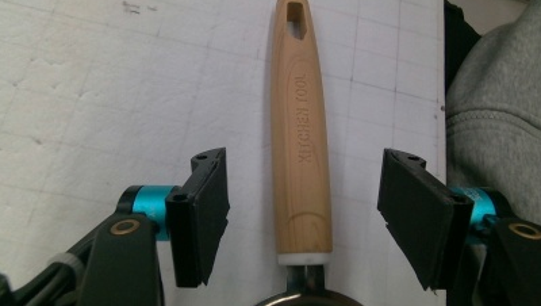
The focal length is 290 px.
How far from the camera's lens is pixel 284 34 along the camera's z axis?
13.0 cm

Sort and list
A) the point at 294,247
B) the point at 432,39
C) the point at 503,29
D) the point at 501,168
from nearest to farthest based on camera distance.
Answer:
the point at 294,247 < the point at 432,39 < the point at 501,168 < the point at 503,29

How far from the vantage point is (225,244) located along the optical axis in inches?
4.59

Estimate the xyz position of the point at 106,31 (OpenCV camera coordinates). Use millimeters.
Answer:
(-75, -55, 134)

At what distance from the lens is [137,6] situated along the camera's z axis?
0.459 ft

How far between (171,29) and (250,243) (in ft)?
0.344

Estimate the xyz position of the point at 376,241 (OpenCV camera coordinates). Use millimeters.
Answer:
(46, 38, 125)

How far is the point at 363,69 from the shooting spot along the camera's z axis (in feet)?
0.485

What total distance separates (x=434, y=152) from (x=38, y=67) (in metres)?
0.183

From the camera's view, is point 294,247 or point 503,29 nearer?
point 294,247

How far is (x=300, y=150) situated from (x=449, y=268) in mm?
62

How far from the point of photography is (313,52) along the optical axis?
12.8 cm

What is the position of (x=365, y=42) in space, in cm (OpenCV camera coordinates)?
(5.0, -5.8, 15.2)

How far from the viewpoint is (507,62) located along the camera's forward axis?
0.703 feet

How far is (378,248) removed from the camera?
0.125m

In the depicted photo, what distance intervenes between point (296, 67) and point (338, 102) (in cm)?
3.1

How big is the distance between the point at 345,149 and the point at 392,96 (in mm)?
39

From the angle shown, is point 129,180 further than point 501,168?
No

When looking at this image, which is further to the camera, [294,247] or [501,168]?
[501,168]

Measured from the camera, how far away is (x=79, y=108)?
123mm

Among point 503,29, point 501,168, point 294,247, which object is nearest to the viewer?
point 294,247

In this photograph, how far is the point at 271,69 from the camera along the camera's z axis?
130 mm
